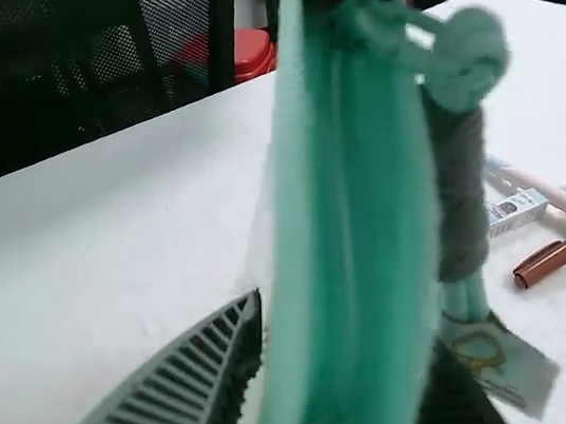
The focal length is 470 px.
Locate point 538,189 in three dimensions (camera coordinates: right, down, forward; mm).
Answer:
(179, -16, 332)

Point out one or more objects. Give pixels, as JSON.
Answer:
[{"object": "flat mint-green fabric pouch", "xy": [347, 273]}]

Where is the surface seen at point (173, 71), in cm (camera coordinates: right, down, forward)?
(-12.8, -16.4, 55.8)

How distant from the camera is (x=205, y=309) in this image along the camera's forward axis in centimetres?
30.3

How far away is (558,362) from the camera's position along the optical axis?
25.0cm

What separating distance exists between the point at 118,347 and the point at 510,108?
384 millimetres

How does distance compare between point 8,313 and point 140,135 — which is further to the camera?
point 140,135

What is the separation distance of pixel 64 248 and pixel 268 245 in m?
0.15

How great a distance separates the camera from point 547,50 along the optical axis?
1.669ft

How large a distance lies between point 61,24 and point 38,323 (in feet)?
1.03

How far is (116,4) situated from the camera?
1.571ft

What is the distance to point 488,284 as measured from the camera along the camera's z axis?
294mm

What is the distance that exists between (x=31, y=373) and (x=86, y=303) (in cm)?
5.2

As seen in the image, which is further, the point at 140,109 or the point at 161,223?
the point at 140,109

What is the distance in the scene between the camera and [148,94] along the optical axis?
0.57 m

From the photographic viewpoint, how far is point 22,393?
27.4 centimetres

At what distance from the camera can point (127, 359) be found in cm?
28.3
